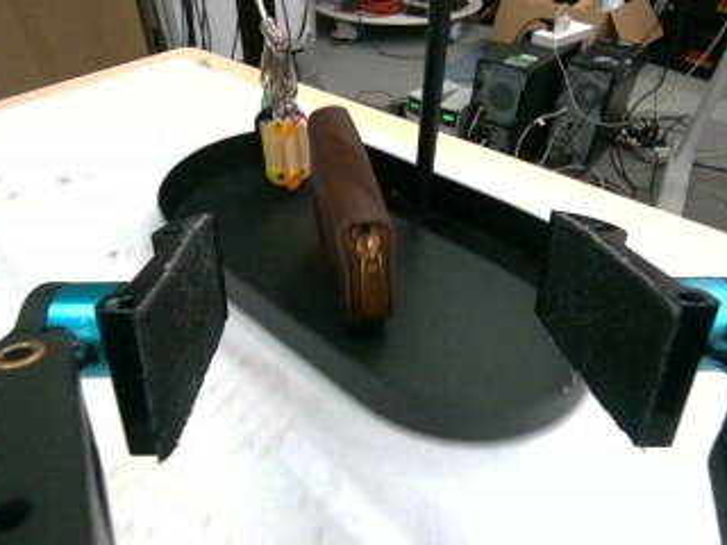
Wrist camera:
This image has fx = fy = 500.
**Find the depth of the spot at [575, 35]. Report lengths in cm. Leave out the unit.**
157.5

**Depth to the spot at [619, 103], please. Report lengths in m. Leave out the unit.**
1.583

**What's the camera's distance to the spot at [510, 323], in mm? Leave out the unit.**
269

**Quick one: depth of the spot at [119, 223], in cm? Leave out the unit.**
33.9

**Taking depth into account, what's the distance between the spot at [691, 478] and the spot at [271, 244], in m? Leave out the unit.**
0.248

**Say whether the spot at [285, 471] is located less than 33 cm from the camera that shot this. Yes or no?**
Yes

